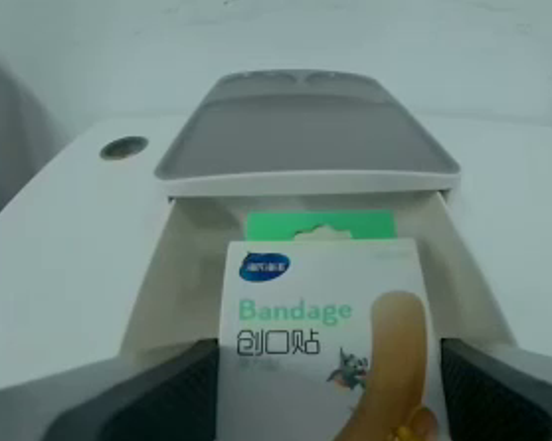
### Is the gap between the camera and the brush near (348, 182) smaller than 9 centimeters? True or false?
Not visible.

### Where in the image can you see an open box?
(163, 295)

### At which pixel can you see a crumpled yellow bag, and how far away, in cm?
No crumpled yellow bag visible.

